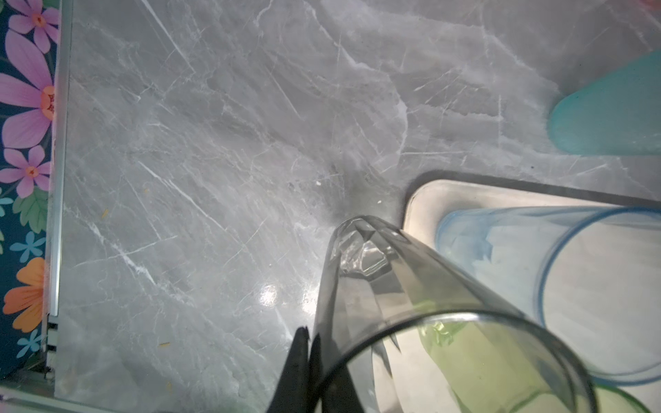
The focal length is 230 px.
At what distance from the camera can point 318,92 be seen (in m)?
0.250

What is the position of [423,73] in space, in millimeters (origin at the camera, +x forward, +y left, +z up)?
(243, -112, 133)

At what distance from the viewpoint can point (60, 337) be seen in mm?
290

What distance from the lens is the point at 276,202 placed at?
0.262m

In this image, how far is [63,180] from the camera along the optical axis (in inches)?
10.81

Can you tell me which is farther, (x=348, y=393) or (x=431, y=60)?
(x=431, y=60)

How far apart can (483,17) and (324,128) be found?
0.625 ft

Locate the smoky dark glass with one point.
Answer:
[386, 297]

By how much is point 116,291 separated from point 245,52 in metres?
0.305

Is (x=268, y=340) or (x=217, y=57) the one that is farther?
(x=268, y=340)

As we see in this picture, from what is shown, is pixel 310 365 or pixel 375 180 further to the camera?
pixel 375 180

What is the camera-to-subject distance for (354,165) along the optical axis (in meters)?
0.254

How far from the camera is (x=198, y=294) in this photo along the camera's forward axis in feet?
0.906

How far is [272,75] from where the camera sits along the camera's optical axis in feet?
0.825

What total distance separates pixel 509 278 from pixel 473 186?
0.433 ft

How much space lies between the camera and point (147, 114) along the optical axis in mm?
263

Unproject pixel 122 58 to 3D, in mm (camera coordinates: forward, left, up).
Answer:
(259, 218, 158)

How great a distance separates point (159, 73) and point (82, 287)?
0.259 meters
